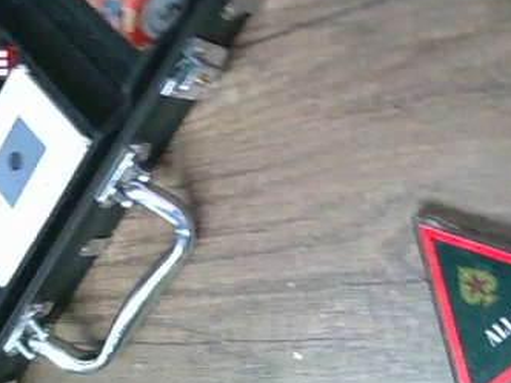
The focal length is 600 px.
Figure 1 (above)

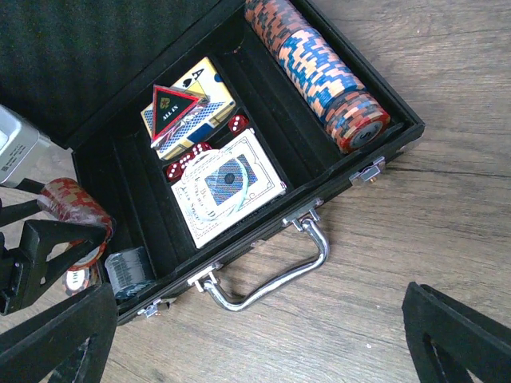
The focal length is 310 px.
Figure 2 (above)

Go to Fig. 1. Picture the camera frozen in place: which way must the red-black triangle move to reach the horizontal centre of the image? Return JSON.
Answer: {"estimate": "left"}
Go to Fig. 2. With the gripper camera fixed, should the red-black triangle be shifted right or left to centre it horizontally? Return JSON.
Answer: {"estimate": "right"}
